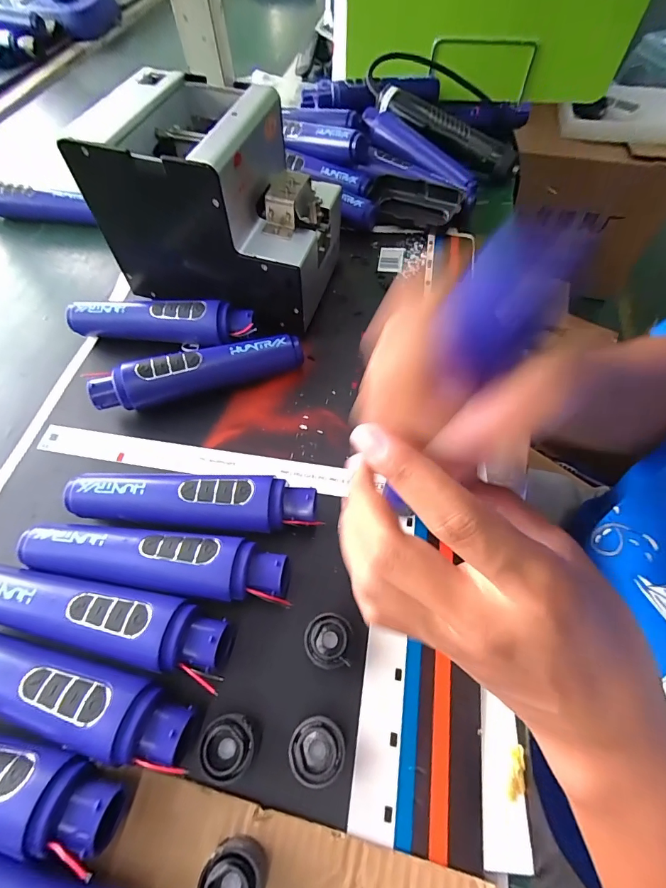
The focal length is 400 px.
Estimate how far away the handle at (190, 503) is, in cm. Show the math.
Opposite edges: (62, 500), (315, 506)
Actual size ≈ 18.1 cm
Size in the image = √((315 - 62)² + (506 - 500)²) = 253 px
Distance = focal length × actual size / size in the image = 400 × 18.1 / 253 = 28.6 cm
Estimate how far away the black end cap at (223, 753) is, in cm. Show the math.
Opposite edges: (226, 714), (226, 783)
Actual size ≈ 3.7 cm
Size in the image = 783 - 714 = 69 px
Distance = focal length × actual size / size in the image = 400 × 3.7 / 69 = 21.4 cm
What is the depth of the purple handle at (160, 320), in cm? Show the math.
Opposite edges: (67, 325), (254, 322)
Actual size ≈ 17.2 cm
Size in the image = √((254 - 67)² + (325 - 322)²) = 187 px
Distance = focal length × actual size / size in the image = 400 × 17.2 / 187 = 36.8 cm
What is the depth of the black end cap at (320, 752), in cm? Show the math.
Opposite edges: (316, 716), (316, 788)
Actual size ≈ 4.0 cm
Size in the image = 788 - 716 = 72 px
Distance = focal length × actual size / size in the image = 400 × 4.0 / 72 = 22.2 cm
